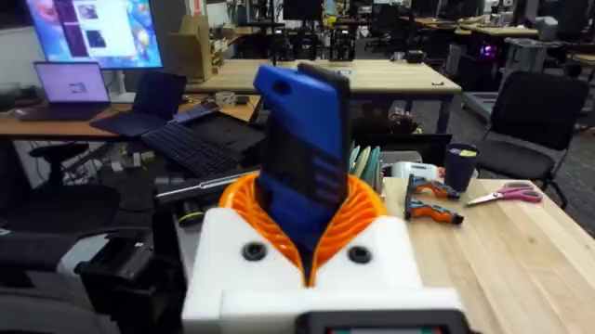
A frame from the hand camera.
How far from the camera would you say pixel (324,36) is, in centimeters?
431.1 centimeters

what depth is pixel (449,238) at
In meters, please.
0.675 meters

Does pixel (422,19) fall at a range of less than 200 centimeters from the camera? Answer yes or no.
No

